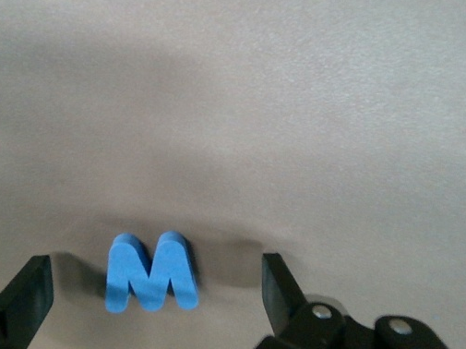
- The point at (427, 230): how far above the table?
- It's 0.0 centimetres up.
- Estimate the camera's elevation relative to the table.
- The camera is at 14.2 centimetres.
